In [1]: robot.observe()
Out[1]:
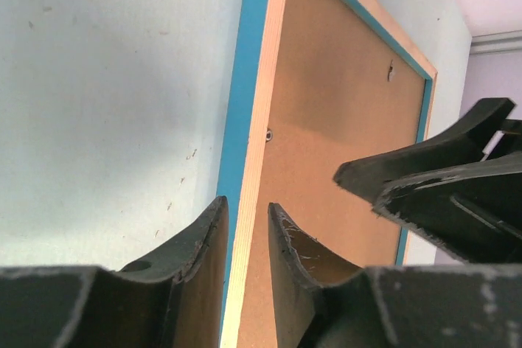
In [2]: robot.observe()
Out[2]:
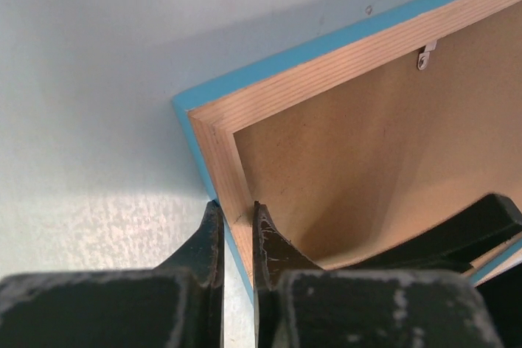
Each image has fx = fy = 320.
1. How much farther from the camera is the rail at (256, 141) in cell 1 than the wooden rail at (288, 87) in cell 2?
54 mm
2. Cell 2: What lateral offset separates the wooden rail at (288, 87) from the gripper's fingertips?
Right 18 mm
